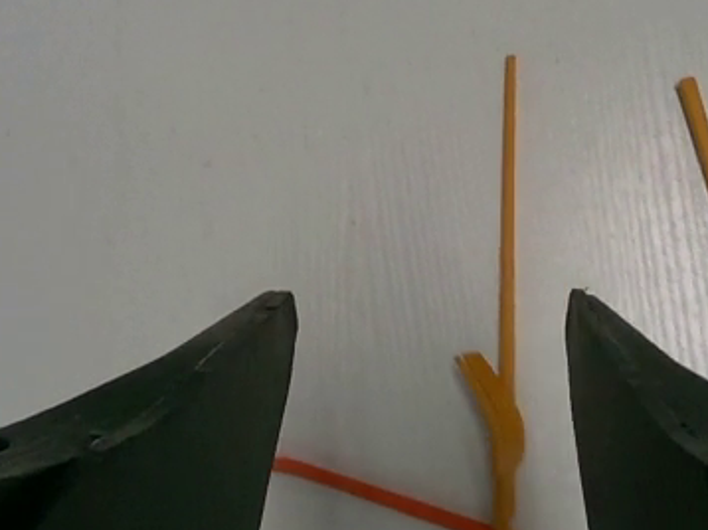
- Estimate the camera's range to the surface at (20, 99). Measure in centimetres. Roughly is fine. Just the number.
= 39
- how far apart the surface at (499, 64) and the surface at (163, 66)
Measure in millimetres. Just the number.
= 156
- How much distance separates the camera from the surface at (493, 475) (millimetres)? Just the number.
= 301
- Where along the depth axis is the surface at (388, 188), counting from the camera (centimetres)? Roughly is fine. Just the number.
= 33
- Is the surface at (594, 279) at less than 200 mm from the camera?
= no
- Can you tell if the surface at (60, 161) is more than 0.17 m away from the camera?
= yes
